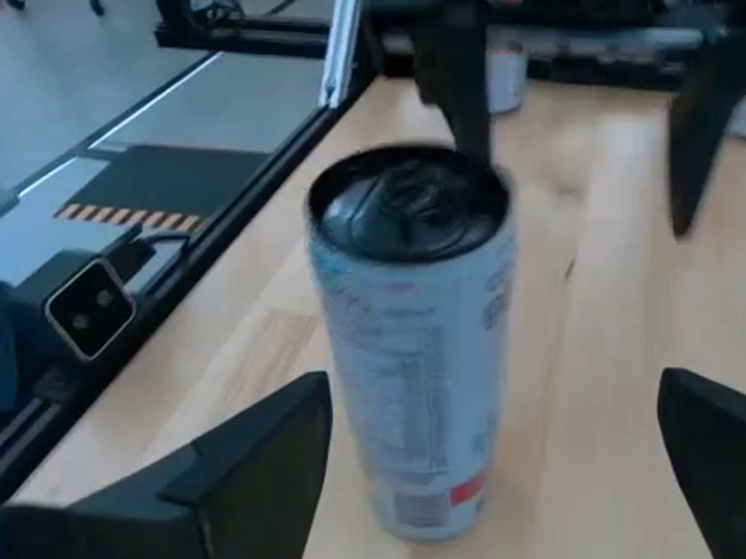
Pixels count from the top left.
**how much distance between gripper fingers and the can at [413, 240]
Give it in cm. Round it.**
5 centimetres.

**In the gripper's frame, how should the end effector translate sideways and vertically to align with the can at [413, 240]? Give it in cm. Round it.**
Left: 2 centimetres, up: 2 centimetres.

